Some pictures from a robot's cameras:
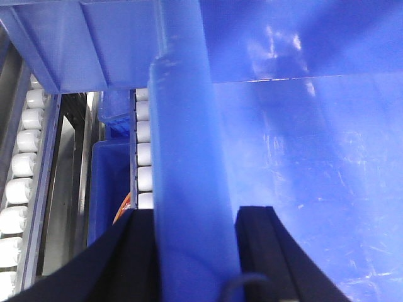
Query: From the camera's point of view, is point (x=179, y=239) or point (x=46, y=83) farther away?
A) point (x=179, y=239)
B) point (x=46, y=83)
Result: B) point (x=46, y=83)
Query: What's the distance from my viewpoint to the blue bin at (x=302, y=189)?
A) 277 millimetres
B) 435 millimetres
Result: A) 277 millimetres
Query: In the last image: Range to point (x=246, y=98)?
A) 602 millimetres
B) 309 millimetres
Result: B) 309 millimetres
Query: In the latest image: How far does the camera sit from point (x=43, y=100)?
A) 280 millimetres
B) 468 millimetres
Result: B) 468 millimetres
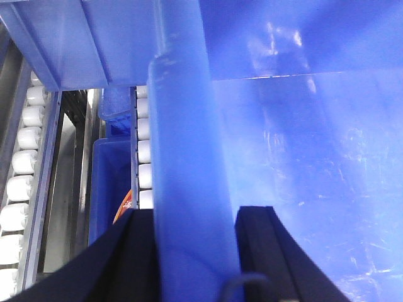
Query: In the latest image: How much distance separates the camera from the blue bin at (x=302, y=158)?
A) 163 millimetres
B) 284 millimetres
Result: B) 284 millimetres
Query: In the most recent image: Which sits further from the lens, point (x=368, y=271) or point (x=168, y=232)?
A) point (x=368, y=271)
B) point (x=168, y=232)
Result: A) point (x=368, y=271)
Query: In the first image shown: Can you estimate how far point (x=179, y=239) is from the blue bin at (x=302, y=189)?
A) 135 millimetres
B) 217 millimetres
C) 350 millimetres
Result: B) 217 millimetres
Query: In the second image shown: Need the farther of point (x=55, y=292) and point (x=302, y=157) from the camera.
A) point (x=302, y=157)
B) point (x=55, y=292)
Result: A) point (x=302, y=157)
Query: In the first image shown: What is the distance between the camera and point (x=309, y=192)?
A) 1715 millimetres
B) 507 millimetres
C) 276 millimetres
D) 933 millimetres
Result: C) 276 millimetres
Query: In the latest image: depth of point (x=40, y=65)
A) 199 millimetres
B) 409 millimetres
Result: B) 409 millimetres
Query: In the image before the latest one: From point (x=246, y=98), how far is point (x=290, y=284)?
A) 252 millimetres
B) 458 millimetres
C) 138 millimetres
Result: A) 252 millimetres
